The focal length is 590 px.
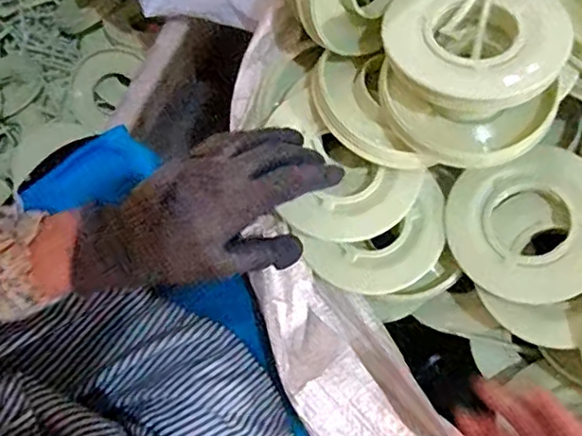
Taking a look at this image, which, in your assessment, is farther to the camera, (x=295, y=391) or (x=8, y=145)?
(x=8, y=145)

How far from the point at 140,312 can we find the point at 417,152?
0.260 m

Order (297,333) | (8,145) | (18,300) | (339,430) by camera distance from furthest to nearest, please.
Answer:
(8,145) → (297,333) → (339,430) → (18,300)

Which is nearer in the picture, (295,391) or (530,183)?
(295,391)

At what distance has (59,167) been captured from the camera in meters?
0.485

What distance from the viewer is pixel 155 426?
0.483 m

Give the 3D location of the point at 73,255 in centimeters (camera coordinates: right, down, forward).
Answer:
(-13.6, 2.3, 37.1)

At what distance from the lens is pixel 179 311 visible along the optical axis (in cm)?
49.4

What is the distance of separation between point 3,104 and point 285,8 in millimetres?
573

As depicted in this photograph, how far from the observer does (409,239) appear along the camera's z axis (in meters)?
0.494

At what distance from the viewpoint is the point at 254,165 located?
40.5 centimetres

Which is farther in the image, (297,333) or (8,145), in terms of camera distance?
(8,145)

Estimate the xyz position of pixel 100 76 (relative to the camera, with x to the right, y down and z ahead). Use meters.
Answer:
(-0.279, -0.208, 0.862)

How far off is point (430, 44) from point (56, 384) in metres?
0.390

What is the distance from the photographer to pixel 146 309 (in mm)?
493

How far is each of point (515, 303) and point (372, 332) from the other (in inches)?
4.69

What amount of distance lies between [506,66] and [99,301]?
358 mm

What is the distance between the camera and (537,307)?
0.485m

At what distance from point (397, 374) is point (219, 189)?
22.7cm

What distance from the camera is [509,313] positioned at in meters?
0.494

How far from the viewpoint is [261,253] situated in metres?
0.408

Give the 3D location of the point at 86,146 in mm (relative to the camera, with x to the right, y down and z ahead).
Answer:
(-172, -61, 496)

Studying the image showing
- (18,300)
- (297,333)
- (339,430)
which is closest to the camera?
(18,300)
